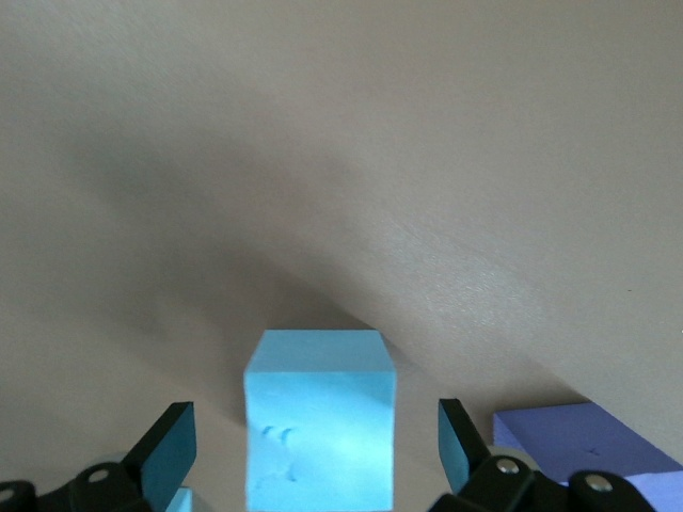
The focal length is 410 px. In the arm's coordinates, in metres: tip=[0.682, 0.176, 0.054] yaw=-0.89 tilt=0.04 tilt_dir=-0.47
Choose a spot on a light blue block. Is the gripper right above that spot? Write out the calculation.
Light blue block: pixel (318, 386)
Going straight down, the gripper lands at: (317, 407)
Error right in the picture ~ 0.001 m
Error up in the picture ~ 0.011 m
Picture right, in the arm's axes = (cos(yaw), sin(yaw)) = (cos(-0.89), sin(-0.89)) = (0.629, -0.777)
Picture up, in the arm's axes = (-sin(yaw), cos(yaw)) = (0.777, 0.629)
Move = error right * picture right + error up * picture up = 0.001 * (0.629, -0.777) + 0.011 * (0.777, 0.629) = (0.009, 0.006) m
Target = tip + move = (0.682, 0.176) + (0.009, 0.006) = (0.691, 0.182) m
Distance to move = sqrt(0.009**2 + 0.006**2) = 0.011 m
Lined up (within 0.02 m)? 0.011 < 0.02, so yes
